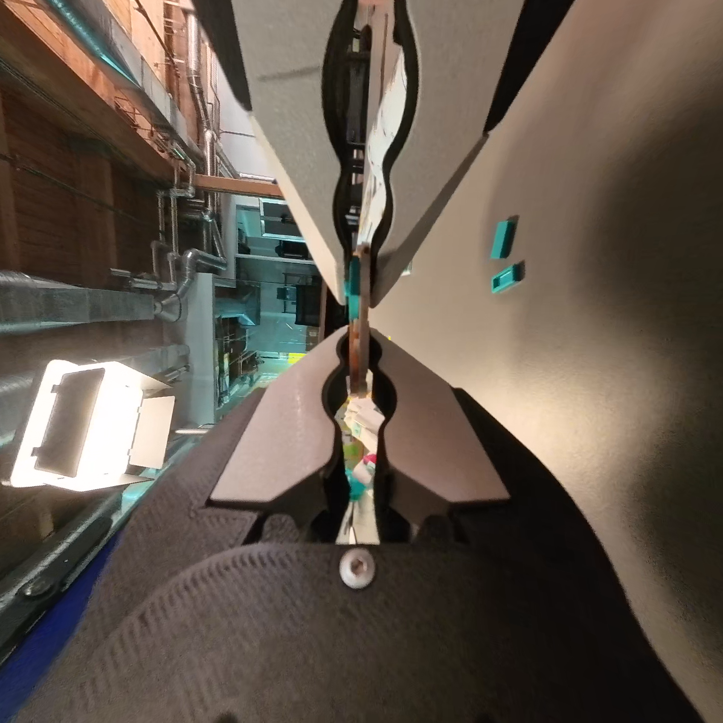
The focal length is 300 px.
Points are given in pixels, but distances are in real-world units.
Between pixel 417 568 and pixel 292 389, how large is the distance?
2.37 inches

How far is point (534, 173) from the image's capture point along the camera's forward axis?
0.403 ft

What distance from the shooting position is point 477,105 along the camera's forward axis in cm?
7.4

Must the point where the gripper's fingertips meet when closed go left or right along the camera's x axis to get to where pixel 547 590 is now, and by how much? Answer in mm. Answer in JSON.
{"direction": "right", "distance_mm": 29}

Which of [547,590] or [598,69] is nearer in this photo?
[547,590]

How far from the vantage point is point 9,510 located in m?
2.511

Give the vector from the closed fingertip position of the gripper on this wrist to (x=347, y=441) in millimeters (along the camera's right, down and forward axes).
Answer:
(-16, 100, 169)

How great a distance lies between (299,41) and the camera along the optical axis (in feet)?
0.220

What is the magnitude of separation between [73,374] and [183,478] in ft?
2.093

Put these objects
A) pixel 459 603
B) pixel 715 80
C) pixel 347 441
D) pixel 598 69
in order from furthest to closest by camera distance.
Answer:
pixel 347 441, pixel 598 69, pixel 715 80, pixel 459 603

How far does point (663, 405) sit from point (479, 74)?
0.296 ft

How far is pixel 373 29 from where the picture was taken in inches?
23.09

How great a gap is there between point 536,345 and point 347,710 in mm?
117

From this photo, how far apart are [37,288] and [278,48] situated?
130.88 inches

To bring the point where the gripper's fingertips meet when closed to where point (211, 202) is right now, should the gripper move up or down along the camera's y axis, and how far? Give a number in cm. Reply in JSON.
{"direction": "up", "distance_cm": 255.5}

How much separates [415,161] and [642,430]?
0.305 feet

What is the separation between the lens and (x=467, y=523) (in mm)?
61

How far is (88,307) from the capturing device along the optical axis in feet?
9.213

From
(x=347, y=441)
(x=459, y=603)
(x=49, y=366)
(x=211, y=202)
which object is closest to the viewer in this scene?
(x=459, y=603)

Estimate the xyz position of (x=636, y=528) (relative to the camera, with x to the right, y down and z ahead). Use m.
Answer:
(0.072, 0.044, 0.079)

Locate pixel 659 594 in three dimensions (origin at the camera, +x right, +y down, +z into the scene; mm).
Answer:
(72, 56, 73)

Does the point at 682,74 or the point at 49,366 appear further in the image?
the point at 49,366

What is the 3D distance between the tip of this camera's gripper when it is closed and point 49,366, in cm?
64.1

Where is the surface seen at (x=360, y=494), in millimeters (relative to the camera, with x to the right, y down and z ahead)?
(-1, 99, 225)

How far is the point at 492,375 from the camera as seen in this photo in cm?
14.6

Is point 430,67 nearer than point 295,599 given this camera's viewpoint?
No

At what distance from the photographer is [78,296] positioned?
2.692 meters
